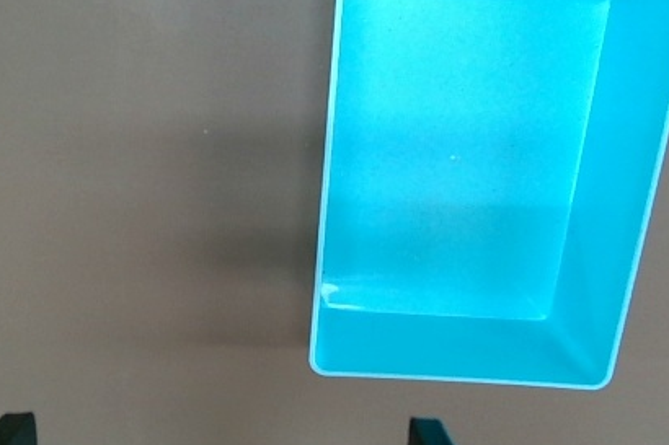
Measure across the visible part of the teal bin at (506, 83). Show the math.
Actual size ≈ 25.3 cm
Edges: (324, 155), (656, 180)
Size in the image = sqrt((656 - 324)^2 + (180 - 155)^2) = 333 px
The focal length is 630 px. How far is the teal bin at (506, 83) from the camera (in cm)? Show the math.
Distance from the camera = focal length * actual size / size in the image = 630 * 25.3 / 333 = 47.9 cm
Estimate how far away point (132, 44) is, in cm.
53.1
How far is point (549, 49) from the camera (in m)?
0.520
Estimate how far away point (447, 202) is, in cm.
56.0
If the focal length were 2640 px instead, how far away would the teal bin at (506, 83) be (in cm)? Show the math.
Distance from the camera = focal length * actual size / size in the image = 2640 * 25.3 / 333 = 200.6 cm
